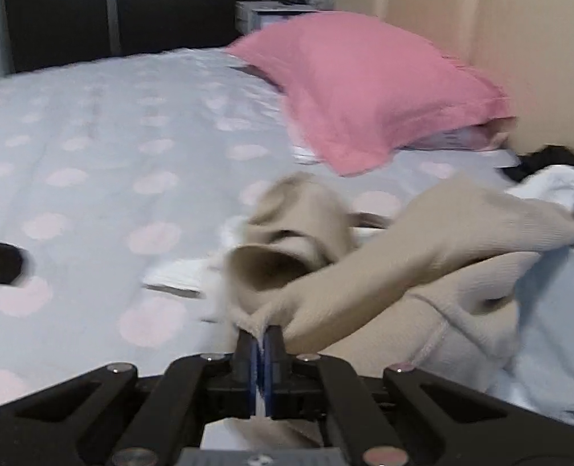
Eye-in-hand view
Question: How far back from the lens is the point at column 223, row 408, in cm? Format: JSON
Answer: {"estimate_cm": 9.0}

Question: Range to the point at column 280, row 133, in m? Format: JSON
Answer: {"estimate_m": 0.867}

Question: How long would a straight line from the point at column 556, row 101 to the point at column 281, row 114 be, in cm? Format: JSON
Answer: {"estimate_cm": 61.1}

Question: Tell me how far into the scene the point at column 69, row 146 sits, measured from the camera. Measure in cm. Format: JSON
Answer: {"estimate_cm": 79.5}

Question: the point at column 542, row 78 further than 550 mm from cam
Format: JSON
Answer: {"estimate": true}

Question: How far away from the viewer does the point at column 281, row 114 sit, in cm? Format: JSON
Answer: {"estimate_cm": 96.7}

